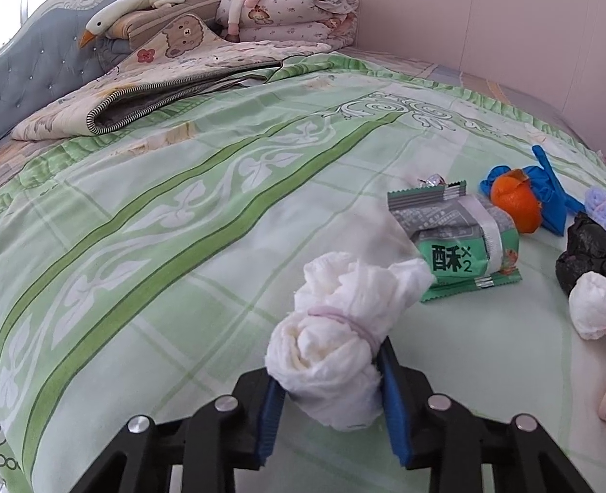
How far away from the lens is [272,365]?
89 mm

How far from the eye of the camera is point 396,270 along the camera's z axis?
0.12 metres

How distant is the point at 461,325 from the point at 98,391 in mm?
182

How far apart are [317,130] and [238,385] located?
0.981 feet

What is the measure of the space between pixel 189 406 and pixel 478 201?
7.05 inches

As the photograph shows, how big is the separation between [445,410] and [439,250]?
0.10 m

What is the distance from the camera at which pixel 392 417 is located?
77 mm

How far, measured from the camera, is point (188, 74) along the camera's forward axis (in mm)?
478

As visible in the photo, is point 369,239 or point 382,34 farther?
point 382,34

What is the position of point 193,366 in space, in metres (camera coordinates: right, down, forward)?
(-0.049, 0.051, 0.115)

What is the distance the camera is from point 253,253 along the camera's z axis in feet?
0.57

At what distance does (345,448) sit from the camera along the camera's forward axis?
0.300 ft

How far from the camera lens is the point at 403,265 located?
0.12 m

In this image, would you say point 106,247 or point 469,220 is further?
point 106,247

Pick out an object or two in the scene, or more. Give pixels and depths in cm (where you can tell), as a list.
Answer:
- blue headboard [17, 85]
- folded quilt [176, 76]: 47.4 cm
- green bedspread [137, 245]: 17.4 cm

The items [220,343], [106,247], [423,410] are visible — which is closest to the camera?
[423,410]

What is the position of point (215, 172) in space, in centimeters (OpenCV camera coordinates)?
(-7.6, -6.4, 24.6)

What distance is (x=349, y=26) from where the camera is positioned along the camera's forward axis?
1243 mm
